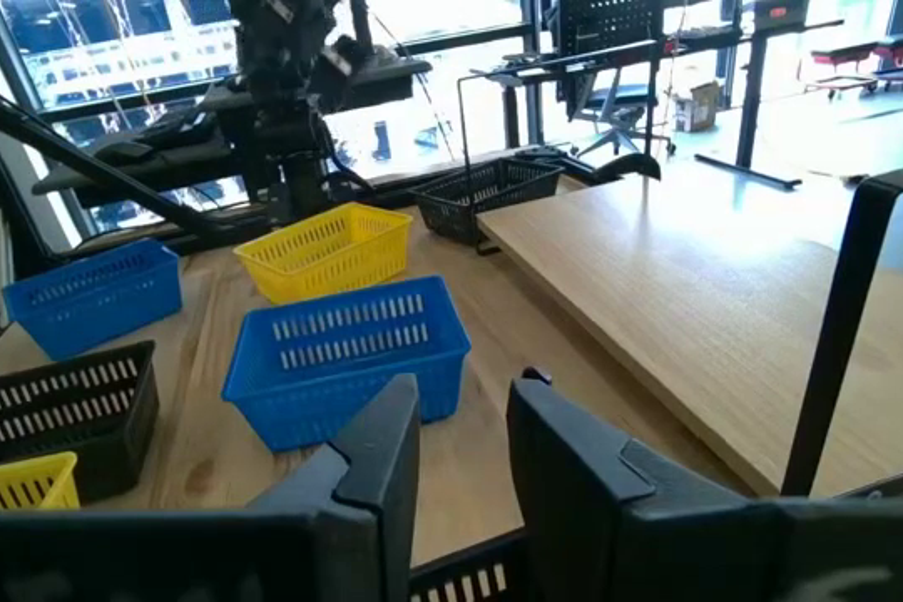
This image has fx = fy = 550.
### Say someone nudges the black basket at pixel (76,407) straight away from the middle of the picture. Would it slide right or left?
left

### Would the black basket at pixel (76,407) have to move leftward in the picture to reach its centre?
no

